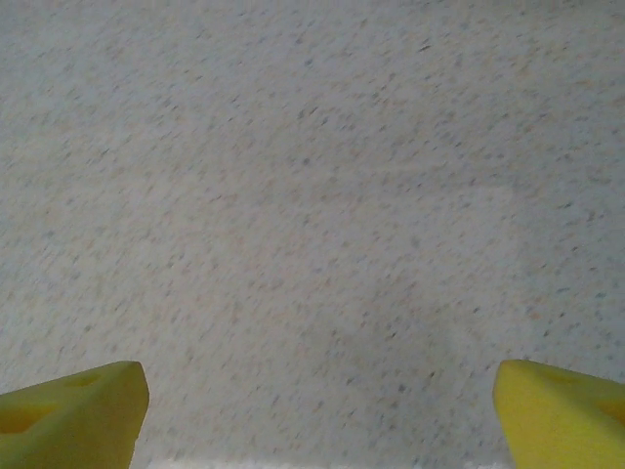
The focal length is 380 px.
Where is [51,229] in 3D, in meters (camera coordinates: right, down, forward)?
(-0.185, -0.007, 0.267)

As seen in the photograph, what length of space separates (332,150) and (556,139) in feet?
0.42

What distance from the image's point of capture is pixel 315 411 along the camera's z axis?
216 millimetres

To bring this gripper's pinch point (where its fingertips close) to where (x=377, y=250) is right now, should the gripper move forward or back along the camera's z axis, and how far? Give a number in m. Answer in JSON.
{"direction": "forward", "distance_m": 0.130}

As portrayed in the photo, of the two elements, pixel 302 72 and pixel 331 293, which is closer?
pixel 331 293

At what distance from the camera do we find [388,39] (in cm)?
24.1

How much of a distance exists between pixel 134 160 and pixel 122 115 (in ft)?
0.12

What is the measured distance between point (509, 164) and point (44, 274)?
1.014 feet

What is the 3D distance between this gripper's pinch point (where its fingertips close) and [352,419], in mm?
137

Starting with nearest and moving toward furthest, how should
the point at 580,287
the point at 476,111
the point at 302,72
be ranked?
the point at 580,287 < the point at 476,111 < the point at 302,72

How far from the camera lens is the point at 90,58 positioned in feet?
0.93

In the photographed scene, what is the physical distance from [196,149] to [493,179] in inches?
7.33

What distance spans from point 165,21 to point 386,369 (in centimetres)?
28.2

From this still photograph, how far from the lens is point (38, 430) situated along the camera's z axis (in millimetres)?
62

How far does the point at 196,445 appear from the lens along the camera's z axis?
225mm

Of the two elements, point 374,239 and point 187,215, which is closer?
point 374,239

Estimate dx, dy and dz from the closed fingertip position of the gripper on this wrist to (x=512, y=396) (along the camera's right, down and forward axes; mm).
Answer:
(44, 1, -7)

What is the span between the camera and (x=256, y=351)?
8.94 inches

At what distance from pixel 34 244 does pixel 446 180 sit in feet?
0.92

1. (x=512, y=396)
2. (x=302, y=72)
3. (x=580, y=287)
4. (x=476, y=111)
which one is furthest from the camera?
(x=302, y=72)

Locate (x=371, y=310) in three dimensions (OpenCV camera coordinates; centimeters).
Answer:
(3.3, 4.1, 21.8)

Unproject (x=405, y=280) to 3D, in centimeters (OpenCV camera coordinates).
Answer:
(5.2, 2.4, 21.7)

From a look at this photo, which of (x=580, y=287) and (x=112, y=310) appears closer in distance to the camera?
(x=580, y=287)

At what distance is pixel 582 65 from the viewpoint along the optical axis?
0.22 metres

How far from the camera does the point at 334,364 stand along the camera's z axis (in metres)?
0.22

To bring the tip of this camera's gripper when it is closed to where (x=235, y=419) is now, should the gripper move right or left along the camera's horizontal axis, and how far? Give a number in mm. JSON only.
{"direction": "left", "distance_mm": 47}

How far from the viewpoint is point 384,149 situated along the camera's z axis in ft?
0.76
